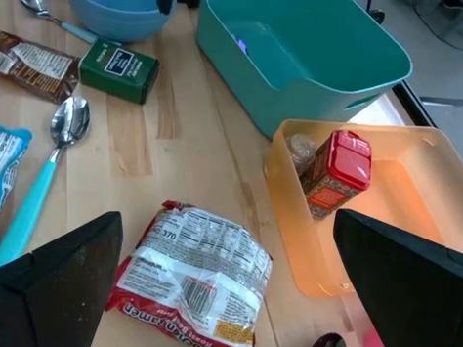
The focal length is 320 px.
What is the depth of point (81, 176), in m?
0.325
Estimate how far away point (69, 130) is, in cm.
33.4
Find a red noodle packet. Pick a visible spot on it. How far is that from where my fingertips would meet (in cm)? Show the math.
Where the fingertips would meet: at (238, 228), depth: about 10.9 cm
Red noodle packet: at (192, 274), depth: about 26.6 cm
Ahead = object depth - fingertip depth = 26.6 - 10.9 = 15.7 cm
Right of the fingertips: about -2.2 cm
Down from the fingertips: about 6.5 cm
Total distance = sqrt(ahead^2 + right^2 + down^2) = sqrt(15.7^2 + (-2.2)^2 + 6.5^2) = 17.1 cm
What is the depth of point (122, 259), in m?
0.292
